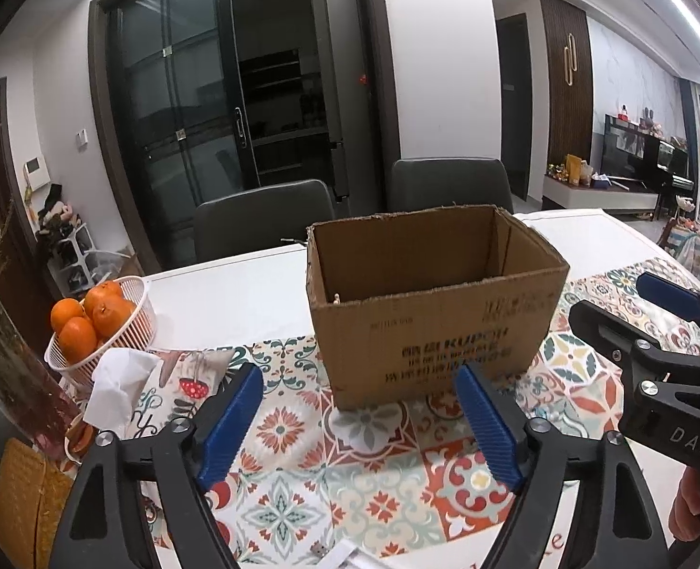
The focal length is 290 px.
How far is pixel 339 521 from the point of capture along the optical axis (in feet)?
0.636

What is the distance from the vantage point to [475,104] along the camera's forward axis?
1.192 m

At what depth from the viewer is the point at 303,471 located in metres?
0.238

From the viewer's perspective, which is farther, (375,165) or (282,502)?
(375,165)

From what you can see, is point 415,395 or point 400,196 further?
point 400,196

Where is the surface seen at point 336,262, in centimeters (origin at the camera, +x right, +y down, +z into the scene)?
(-1.6, -2.6, 34.6)

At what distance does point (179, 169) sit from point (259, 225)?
1.051 meters

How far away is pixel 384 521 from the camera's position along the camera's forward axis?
0.189 metres

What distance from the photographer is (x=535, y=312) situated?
23.0 centimetres

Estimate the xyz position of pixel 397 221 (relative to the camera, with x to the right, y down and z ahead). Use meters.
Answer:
(0.054, -0.072, 0.323)

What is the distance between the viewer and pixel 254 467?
243mm

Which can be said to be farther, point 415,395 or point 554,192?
point 554,192

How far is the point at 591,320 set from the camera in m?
0.099

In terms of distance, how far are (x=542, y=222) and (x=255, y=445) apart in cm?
74.3

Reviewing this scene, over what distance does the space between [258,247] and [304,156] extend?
247.1cm

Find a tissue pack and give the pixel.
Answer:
(123, 388)

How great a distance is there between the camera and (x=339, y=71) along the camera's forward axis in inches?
48.68

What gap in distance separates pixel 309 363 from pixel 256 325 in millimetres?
120

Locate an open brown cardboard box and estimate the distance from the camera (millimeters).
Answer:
(434,326), 224 millimeters
